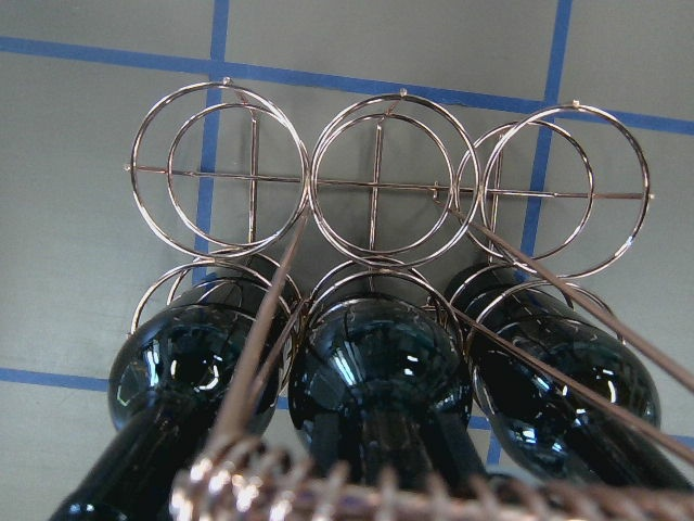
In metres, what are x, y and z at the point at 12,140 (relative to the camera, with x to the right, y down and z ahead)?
(-0.243, -0.083, 0.354)

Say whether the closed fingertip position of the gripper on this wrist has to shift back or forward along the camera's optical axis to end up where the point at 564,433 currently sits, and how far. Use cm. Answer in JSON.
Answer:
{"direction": "forward", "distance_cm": 4.3}

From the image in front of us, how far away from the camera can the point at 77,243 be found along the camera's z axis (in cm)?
36.6

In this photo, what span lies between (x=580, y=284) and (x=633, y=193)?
0.077 m

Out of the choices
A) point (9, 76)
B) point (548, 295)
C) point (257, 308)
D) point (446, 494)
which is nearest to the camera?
point (446, 494)

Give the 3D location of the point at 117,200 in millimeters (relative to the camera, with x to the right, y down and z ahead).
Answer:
(-170, -41, 362)

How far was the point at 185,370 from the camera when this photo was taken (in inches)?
7.76

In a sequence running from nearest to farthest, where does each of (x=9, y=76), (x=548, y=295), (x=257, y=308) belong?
(x=257, y=308)
(x=548, y=295)
(x=9, y=76)

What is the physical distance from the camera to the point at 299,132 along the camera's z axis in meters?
0.358

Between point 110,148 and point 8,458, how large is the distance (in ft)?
0.839

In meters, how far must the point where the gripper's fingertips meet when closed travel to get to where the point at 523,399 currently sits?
0.089

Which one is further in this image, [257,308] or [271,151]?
[271,151]

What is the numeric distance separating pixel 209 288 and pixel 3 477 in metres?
0.290

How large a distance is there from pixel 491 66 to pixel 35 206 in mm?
343

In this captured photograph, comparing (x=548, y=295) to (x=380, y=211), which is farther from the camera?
(x=380, y=211)

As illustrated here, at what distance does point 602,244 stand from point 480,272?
0.112 meters

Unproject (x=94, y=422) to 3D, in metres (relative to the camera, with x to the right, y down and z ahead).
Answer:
(-0.199, 0.128, 0.385)

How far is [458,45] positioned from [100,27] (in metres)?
0.249

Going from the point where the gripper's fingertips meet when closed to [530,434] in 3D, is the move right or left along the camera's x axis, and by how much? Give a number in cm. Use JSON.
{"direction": "right", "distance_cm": 6.6}

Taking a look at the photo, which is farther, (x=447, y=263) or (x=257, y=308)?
(x=447, y=263)

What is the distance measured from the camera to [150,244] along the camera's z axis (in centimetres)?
36.7

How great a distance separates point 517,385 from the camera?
22.6 centimetres

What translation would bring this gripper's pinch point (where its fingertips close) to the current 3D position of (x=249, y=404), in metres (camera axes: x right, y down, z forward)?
(-0.052, -0.001, 0.042)

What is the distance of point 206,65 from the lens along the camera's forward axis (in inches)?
13.80

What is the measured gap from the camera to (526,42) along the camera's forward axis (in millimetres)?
353

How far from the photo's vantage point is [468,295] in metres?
0.314

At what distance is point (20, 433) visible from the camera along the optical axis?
385 mm
